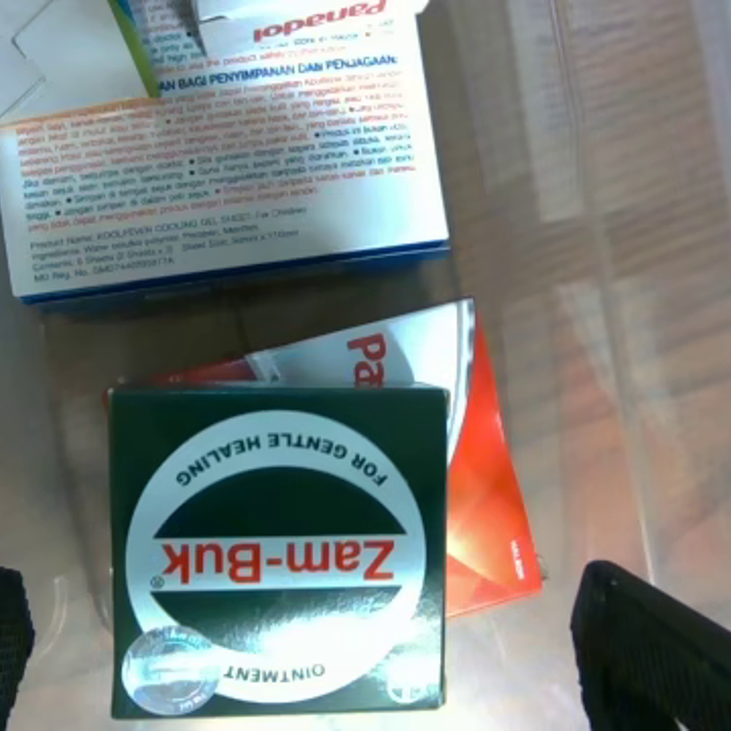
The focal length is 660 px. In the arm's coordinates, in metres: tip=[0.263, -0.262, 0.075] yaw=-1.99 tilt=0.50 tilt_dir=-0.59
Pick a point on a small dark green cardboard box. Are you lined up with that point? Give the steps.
Small dark green cardboard box: at (277, 488)
Going straight down, the gripper lands at: (266, 554)
Offset right in the picture: about 0.002 m
Offset up in the picture: about 0.013 m
Picture right, in the arm's axes = (cos(yaw), sin(yaw)) = (cos(-1.99), sin(-1.99)) = (-0.407, -0.913)
Picture up, in the arm's axes = (-sin(yaw), cos(yaw)) = (0.913, -0.407)
Move = offset right * picture right + offset up * picture up = 0.002 * (-0.407, -0.913) + 0.013 * (0.913, -0.407) = (0.011, -0.007) m
Goal = tip + move = (0.263, -0.262) + (0.011, -0.007) = (0.274, -0.269) m
Length of the move = sqrt(0.011^2 + (-0.007)^2) = 0.013 m
Lined up (within 0.02 m)? 0.013 < 0.02, so yes
